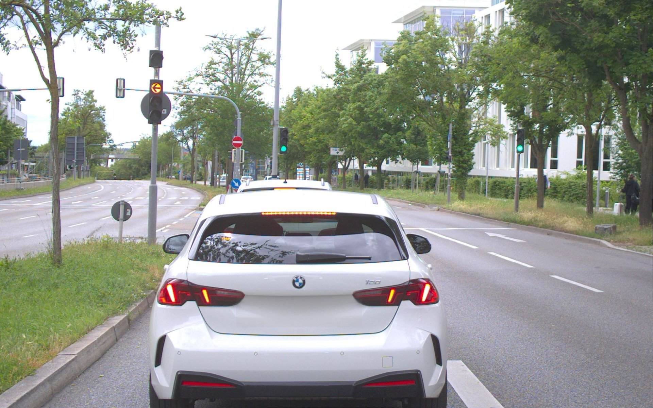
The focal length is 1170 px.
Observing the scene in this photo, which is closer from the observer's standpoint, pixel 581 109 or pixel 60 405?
pixel 60 405

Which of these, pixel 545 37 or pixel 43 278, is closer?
pixel 43 278

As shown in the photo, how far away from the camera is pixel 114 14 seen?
1530 centimetres

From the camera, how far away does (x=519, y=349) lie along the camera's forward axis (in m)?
10.9

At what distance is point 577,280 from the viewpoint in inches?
740

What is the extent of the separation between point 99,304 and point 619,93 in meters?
28.7

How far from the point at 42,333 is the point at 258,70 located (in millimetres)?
66398

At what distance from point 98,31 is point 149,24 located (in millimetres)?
1000

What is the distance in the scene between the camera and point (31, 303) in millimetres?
12278

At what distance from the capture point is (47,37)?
613 inches

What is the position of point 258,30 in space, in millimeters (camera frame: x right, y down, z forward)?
(-4496, -11431, 79274)

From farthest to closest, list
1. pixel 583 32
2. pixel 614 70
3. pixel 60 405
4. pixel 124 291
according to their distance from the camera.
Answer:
pixel 614 70 > pixel 583 32 > pixel 124 291 > pixel 60 405

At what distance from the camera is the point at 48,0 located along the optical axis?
15.4 m

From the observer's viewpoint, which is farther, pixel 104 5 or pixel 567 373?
pixel 104 5

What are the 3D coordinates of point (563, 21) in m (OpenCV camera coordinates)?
(6.60, -4.89, 32.22)

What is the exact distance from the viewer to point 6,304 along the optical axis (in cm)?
1228

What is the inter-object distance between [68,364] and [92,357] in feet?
1.94

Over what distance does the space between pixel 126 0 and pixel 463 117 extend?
50203 millimetres

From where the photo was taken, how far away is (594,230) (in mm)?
32479

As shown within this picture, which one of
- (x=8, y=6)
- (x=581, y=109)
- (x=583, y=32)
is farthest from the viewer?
(x=581, y=109)

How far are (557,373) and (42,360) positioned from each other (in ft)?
13.4

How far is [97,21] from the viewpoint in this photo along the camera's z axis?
46.8 feet

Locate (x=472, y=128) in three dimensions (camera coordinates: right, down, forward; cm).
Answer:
(826, -398, 6490)
